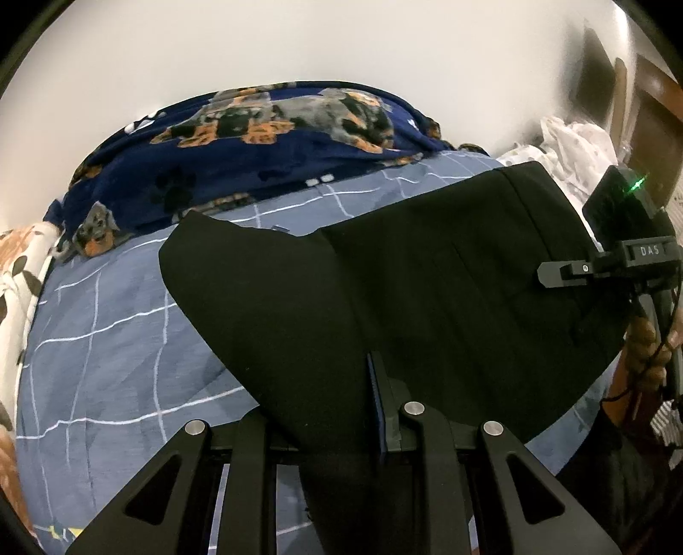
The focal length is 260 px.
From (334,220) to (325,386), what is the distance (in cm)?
28.2

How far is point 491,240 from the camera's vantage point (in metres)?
0.150

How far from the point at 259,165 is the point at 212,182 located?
7.2cm

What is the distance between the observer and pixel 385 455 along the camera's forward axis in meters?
0.064

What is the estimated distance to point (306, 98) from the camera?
36.9 cm

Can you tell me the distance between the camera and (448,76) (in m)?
0.503

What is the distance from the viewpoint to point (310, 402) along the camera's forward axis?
0.078 metres

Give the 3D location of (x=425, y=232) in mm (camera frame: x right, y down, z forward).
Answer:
(54, -37, 164)

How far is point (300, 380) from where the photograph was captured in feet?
0.270

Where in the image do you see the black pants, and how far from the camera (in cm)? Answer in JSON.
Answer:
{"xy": [427, 299], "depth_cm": 14.2}

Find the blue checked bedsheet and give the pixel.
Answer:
[107, 363]

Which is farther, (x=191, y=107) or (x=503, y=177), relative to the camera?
(x=191, y=107)

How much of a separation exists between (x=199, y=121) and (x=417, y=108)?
0.535 meters

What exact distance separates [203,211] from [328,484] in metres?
0.376

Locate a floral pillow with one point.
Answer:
[17, 273]

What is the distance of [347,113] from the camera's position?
0.366 meters

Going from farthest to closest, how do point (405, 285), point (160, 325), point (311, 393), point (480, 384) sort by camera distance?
point (160, 325)
point (405, 285)
point (480, 384)
point (311, 393)

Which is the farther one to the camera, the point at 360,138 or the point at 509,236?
the point at 360,138

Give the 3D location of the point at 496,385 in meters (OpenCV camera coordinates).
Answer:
(0.082, 0.052, 0.117)

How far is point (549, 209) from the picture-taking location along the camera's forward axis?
14.6cm
